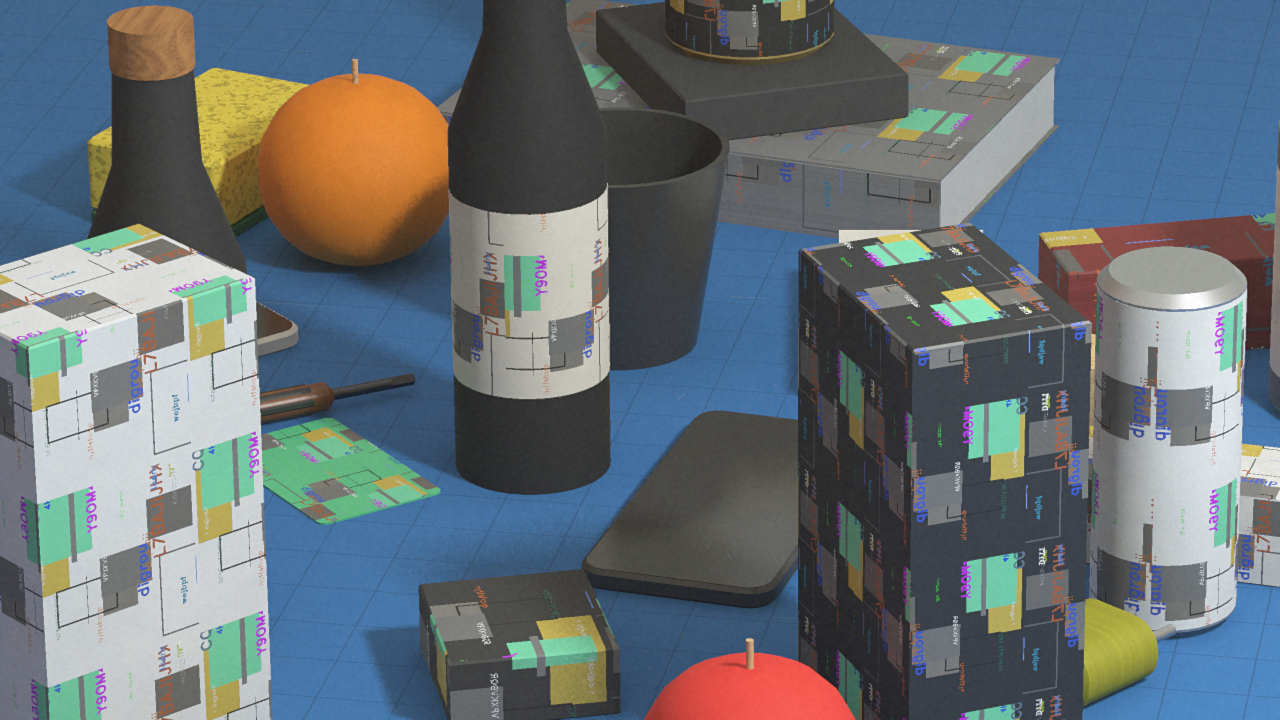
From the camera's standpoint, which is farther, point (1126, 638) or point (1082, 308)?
point (1082, 308)

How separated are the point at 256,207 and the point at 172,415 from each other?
1.717 ft

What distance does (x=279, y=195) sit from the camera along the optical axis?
91.73 inches

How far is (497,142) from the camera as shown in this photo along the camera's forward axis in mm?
2092

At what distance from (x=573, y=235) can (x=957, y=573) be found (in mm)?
294

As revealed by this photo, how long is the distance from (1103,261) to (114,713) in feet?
1.72

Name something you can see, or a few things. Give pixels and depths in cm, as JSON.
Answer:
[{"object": "can", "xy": [1168, 436], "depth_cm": 198.9}]

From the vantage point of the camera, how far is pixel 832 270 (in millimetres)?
1899

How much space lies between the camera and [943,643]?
1.88m

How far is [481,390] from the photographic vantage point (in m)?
2.13

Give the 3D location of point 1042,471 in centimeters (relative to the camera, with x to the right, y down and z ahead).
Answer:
(13.4, 3.7, 187.1)

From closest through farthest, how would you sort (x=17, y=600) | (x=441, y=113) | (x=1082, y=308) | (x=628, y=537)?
(x=17, y=600) < (x=628, y=537) < (x=1082, y=308) < (x=441, y=113)

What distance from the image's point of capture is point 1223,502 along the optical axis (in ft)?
6.59

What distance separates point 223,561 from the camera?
191.8cm

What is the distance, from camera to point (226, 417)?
1899mm

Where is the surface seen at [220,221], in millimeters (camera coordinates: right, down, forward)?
(-148, -49, 1981)

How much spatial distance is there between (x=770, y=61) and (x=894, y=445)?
585 mm

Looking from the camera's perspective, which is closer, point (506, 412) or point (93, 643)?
point (93, 643)
